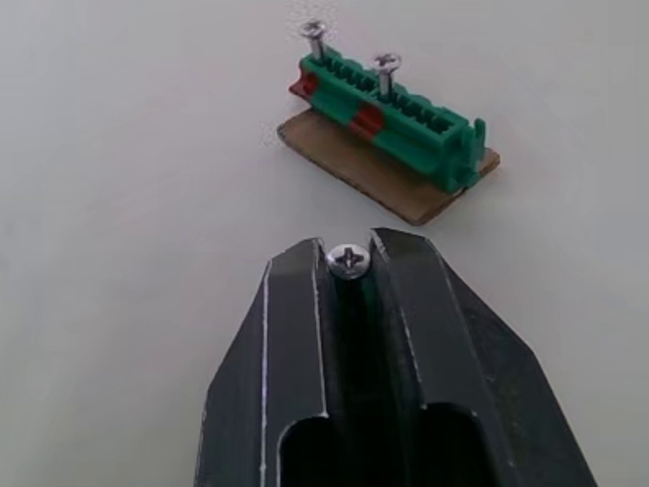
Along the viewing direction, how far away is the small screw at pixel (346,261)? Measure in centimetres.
9.4 centimetres
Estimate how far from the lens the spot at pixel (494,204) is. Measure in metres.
0.127 metres
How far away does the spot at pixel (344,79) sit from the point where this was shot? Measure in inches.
5.3 inches
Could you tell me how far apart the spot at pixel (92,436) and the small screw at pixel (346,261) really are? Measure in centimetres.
4.9 centimetres
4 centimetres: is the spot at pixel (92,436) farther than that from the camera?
Yes
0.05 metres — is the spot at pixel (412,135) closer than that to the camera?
No
